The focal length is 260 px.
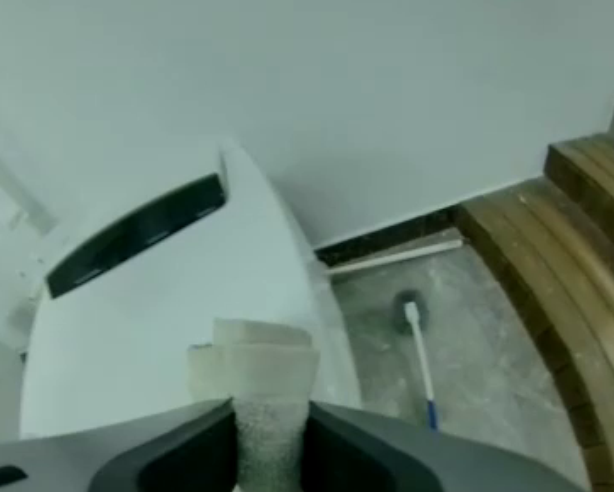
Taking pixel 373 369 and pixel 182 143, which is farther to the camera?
pixel 373 369

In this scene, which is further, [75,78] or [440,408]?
[440,408]

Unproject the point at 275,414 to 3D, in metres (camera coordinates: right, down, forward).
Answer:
(-0.010, 0.063, 0.083)

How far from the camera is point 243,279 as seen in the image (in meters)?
0.188

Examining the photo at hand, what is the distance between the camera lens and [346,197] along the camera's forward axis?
24.63 inches

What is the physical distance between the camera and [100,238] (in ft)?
0.780

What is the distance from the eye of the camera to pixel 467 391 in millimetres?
463

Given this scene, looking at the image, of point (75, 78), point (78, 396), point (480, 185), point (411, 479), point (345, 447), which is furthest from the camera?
point (480, 185)

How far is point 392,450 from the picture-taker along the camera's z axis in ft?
0.191

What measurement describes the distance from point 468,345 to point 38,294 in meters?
1.225

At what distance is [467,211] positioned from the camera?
0.666 meters

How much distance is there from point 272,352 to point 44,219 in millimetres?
769

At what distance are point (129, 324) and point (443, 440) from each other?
238 mm

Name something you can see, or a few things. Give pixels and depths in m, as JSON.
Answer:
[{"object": "floor", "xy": [477, 343], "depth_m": 0.522}, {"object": "thin stick", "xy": [419, 353], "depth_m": 0.540}]

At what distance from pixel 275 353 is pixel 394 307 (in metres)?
0.585

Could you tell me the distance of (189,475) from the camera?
55 mm

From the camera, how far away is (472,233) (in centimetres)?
66.9

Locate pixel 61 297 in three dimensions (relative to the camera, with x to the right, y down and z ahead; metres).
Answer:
(-0.314, 0.059, 0.238)
